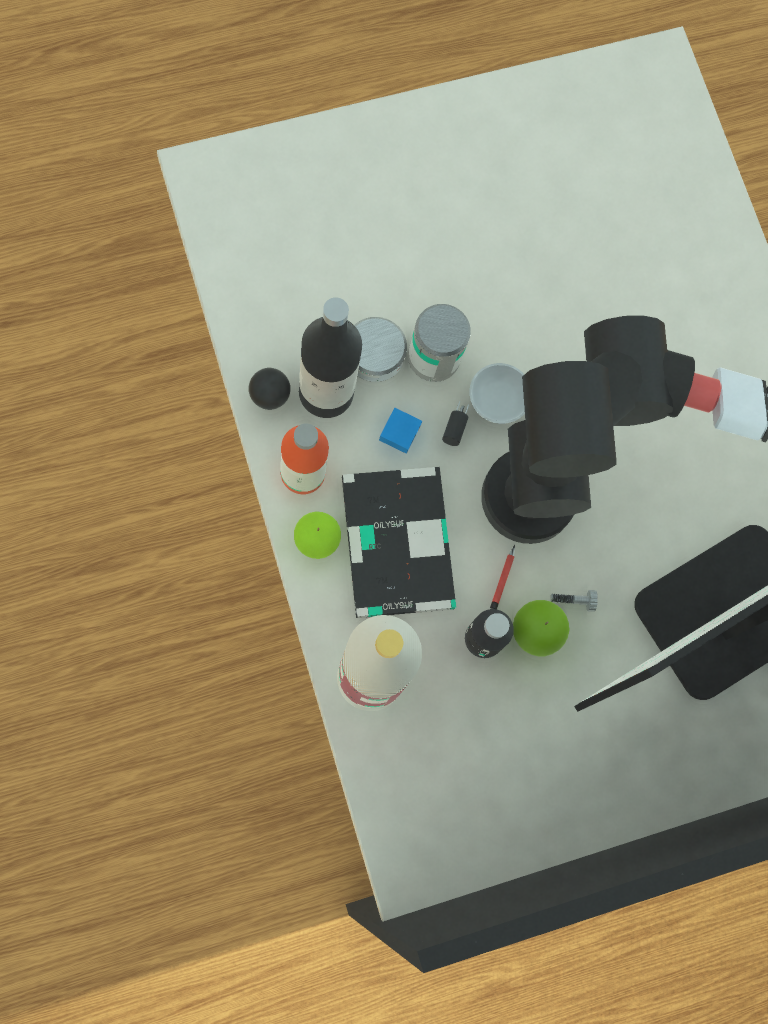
camera depth of the can at pixel (438, 342):
1.85 metres
camera depth of the book at pixel (398, 542):
1.88 metres
camera depth of the bottle at pixel (329, 361):
1.73 metres
camera depth of the pen at pixel (503, 579):
1.88 metres
